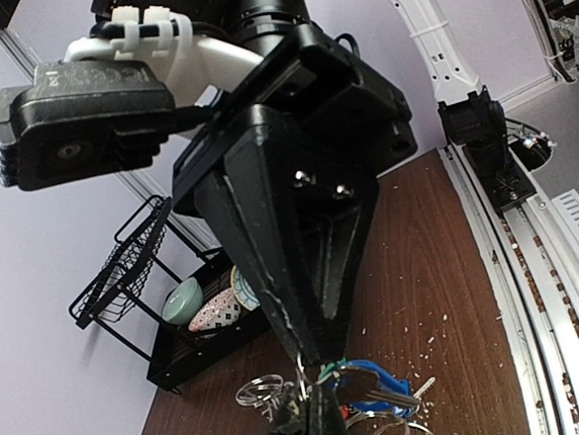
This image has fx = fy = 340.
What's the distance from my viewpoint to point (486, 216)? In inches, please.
Close to 17.1 inches.
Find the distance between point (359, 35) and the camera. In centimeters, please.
The camera is 56.6 centimeters from point (359, 35).
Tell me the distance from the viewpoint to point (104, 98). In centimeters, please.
Estimated at 7.5 centimeters.
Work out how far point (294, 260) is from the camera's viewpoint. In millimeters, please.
Roughly 107 millimeters from the viewpoint.
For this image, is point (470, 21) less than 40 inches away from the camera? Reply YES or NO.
YES
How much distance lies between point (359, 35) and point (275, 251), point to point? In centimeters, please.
Just about 59.3 centimeters.
